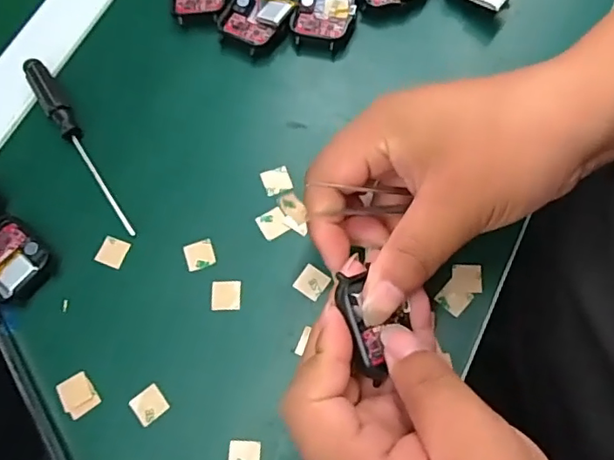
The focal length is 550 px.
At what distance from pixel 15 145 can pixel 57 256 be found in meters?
0.077

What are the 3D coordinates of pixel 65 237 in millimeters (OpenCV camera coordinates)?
(-134, 4, 310)

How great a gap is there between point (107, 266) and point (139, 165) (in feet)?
0.201

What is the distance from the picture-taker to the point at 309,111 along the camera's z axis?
334 mm

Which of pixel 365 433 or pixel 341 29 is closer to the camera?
pixel 365 433

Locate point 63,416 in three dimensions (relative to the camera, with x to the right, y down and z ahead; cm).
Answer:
(-12.2, 9.4, 27.9)

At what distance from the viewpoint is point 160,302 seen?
29.7 cm

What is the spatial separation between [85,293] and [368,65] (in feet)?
0.699

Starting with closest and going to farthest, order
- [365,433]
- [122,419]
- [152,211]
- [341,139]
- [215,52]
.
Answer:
[365,433] → [341,139] → [122,419] → [152,211] → [215,52]

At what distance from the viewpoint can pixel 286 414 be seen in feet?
0.672

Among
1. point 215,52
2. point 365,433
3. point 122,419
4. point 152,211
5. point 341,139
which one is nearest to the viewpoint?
point 365,433

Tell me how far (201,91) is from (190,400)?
18.2cm

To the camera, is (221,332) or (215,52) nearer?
(221,332)

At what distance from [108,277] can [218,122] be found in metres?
0.110

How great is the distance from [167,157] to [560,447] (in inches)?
10.23

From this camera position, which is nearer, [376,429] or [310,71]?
[376,429]

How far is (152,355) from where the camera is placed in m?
0.287

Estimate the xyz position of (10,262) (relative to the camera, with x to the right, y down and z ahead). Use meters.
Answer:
(-0.160, 0.018, 0.303)

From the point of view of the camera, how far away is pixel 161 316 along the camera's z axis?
294 mm

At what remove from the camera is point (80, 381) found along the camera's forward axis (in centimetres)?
28.5

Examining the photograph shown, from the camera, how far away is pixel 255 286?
0.971 ft

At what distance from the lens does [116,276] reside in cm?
30.4

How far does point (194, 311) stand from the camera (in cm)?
29.3
